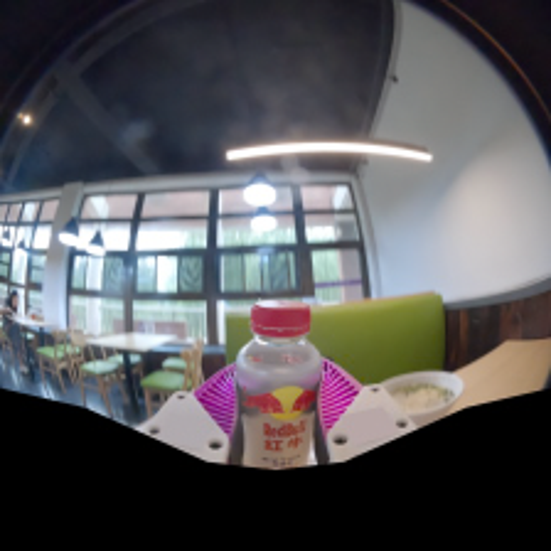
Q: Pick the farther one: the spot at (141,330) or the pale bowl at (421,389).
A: The spot at (141,330).
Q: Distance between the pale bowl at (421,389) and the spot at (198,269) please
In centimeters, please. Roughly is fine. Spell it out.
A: Three hundred three centimetres.
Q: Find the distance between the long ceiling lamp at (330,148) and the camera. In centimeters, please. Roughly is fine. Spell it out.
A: One hundred five centimetres.
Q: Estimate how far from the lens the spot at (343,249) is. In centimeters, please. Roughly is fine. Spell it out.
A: Three hundred ten centimetres.
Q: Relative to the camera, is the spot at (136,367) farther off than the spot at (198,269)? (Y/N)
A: N.
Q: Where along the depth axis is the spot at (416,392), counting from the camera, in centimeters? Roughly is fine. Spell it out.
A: Twenty-eight centimetres.
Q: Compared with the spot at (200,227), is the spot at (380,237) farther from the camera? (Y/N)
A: N.
